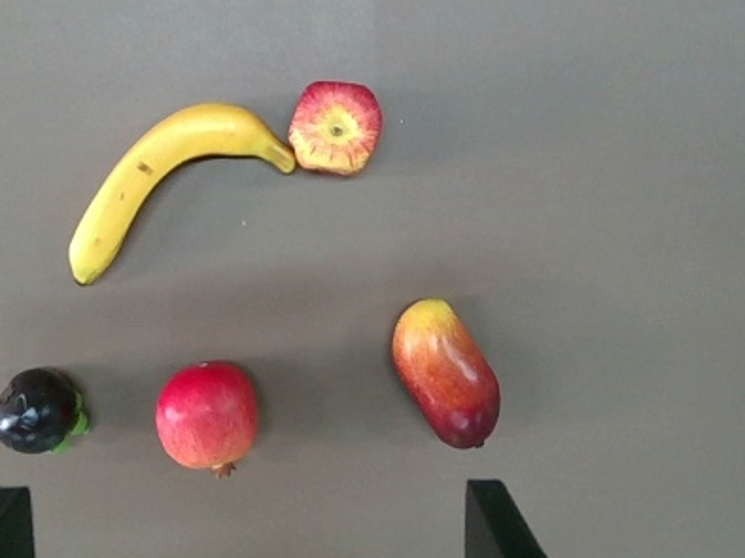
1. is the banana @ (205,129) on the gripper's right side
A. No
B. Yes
A
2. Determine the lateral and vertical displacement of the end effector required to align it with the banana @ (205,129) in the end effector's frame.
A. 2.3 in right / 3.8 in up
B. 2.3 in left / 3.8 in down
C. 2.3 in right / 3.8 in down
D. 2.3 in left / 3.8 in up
D
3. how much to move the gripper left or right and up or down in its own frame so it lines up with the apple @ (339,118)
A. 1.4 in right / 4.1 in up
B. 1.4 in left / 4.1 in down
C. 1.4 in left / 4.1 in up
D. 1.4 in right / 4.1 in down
A
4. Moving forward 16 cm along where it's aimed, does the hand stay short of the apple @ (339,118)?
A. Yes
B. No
A
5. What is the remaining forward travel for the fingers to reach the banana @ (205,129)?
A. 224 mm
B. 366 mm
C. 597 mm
B
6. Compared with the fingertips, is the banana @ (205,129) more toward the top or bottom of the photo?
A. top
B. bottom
A
